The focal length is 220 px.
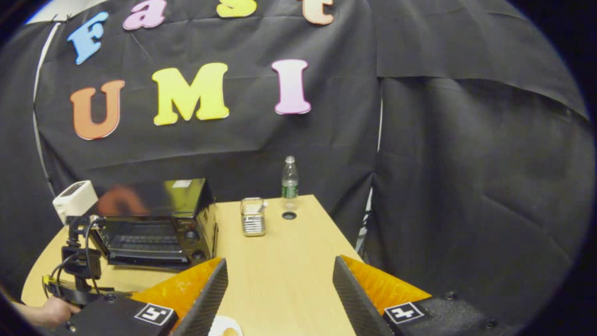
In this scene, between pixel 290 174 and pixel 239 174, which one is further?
pixel 239 174

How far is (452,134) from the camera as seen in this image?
26.55 inches

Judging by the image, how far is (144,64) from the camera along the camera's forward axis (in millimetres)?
680

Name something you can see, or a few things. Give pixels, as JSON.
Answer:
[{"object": "water bottle", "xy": [289, 182]}]

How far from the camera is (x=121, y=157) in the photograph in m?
0.74

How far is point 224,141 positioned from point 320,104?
501 mm

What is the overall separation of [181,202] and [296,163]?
26.27 inches

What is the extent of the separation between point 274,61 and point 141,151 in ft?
2.64

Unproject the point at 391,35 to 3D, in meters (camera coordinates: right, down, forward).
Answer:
(0.516, -0.802, 0.837)

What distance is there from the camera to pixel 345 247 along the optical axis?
57.9 centimetres

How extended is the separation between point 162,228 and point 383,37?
136.9cm

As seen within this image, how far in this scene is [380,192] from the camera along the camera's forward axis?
1.13 m

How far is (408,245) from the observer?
2.942 ft

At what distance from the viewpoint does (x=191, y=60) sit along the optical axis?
778 millimetres

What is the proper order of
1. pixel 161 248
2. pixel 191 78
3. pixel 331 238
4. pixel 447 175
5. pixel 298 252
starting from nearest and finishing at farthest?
1. pixel 161 248
2. pixel 298 252
3. pixel 331 238
4. pixel 447 175
5. pixel 191 78

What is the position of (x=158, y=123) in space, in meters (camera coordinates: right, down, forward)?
(-0.638, -0.244, 0.812)

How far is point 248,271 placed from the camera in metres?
0.47
